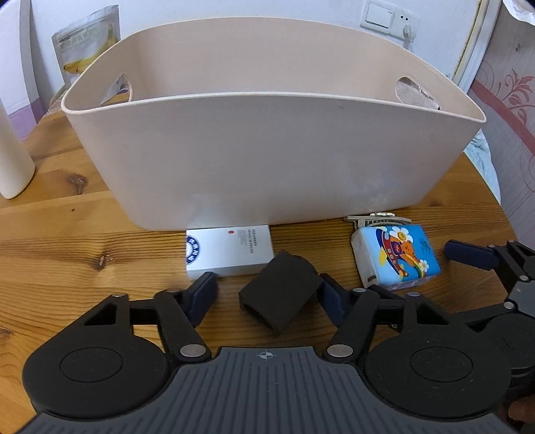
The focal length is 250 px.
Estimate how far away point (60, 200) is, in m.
0.19
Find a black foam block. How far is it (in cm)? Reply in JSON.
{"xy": [279, 292], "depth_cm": 12.9}
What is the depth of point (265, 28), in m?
0.21
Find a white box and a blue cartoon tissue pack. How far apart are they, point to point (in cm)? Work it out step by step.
White box: pixel (229, 255), depth ≈ 16.1 cm
Blue cartoon tissue pack: pixel (398, 257), depth ≈ 16.0 cm
Gap in the image plane ≈ 11.9 cm
Depth gap = 16.1 − 16.0 = 0.1 cm
Total distance = √(gap in the image plane² + depth gap²) = √(11.9² + 0.1²) = 11.9 cm
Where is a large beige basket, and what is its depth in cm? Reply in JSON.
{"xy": [268, 150], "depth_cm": 11.2}
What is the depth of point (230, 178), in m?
0.13
